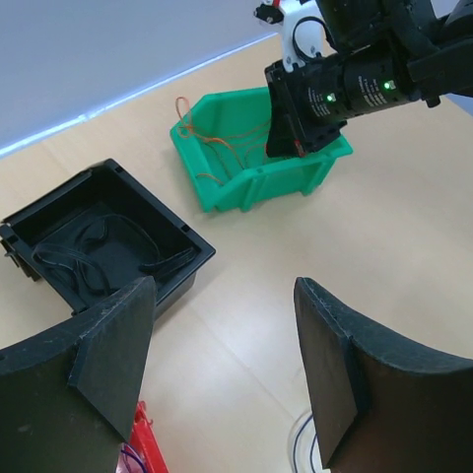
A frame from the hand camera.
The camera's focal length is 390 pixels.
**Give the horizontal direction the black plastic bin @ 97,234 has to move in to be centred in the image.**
Right

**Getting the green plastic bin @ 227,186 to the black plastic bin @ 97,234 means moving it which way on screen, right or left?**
Left

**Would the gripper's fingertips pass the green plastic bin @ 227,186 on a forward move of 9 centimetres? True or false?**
False

